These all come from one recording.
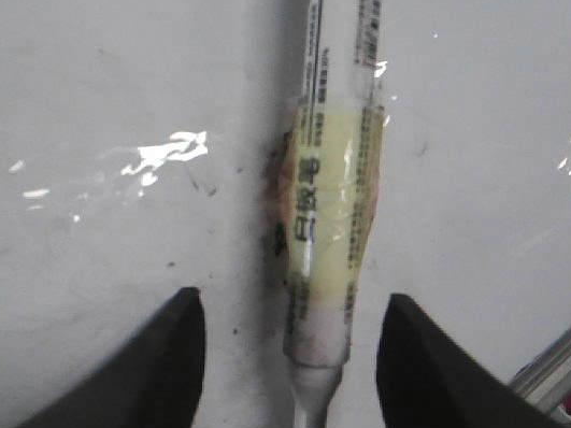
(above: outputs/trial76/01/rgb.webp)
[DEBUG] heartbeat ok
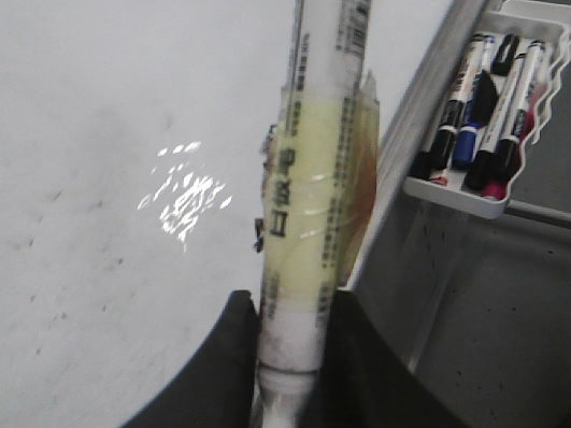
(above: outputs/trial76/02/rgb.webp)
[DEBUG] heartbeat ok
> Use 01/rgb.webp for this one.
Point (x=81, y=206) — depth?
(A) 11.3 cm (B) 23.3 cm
A
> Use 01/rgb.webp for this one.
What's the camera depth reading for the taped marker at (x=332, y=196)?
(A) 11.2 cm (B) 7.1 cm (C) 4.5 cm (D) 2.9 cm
A
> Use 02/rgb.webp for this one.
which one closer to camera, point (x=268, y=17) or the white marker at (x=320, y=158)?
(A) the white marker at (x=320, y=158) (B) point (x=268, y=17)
A
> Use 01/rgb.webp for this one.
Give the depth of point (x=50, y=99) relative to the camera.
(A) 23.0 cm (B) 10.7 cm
B
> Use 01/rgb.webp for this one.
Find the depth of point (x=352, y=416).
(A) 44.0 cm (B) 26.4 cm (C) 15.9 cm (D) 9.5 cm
C
